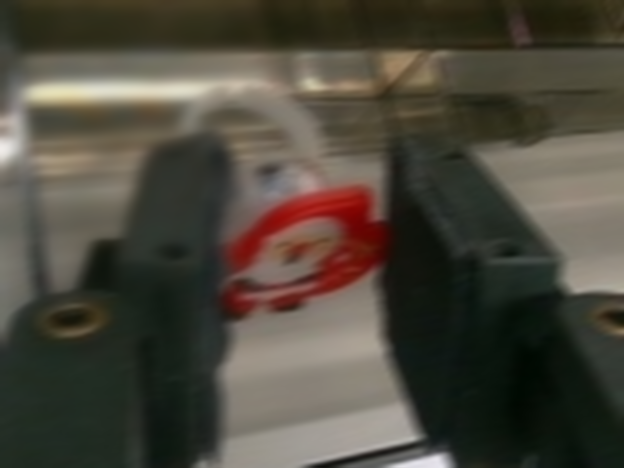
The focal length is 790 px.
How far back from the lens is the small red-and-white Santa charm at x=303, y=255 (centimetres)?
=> I'd estimate 10.1 centimetres.
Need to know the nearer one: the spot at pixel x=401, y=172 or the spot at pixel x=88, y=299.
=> That would be the spot at pixel x=88, y=299.
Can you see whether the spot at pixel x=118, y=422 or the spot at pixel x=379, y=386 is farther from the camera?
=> That's the spot at pixel x=379, y=386.
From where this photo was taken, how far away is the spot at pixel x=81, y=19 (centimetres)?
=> It's about 17.5 centimetres away.
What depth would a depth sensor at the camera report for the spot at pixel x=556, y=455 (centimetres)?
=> It's 7.7 centimetres away.
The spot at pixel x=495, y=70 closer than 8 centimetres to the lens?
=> No
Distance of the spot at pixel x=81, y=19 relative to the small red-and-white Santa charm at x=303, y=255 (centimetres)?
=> The distance is about 10.4 centimetres.
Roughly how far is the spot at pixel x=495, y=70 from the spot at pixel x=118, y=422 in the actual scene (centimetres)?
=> Looks like 11.6 centimetres.
